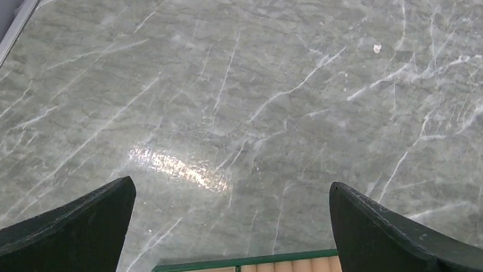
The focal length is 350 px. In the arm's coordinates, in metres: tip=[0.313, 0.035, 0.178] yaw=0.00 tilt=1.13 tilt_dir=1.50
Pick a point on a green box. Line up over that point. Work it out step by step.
Green box: pixel (170, 268)
Where the gripper would land: (209, 210)
Offset right in the picture ~ -0.030 m
Offset up in the picture ~ -0.048 m
Picture right, in the arm's axes = (cos(yaw), sin(yaw)) = (cos(0.00), sin(0.00)) = (1.000, 0.000)
Picture up, in the arm's axes = (-sin(yaw), cos(yaw)) = (0.000, 1.000)
Move = offset right * picture right + offset up * picture up = -0.030 * (1.000, 0.000) + (-0.048) * (0.000, 1.000) = (-0.030, -0.048) m
Goal = tip + move = (0.313, 0.035) + (-0.030, -0.048) = (0.283, -0.013) m
Distance to move = sqrt((-0.030)**2 + (-0.048)**2) = 0.057 m
Lined up already (within 0.02 m)? 0.057 >= 0.02, so no
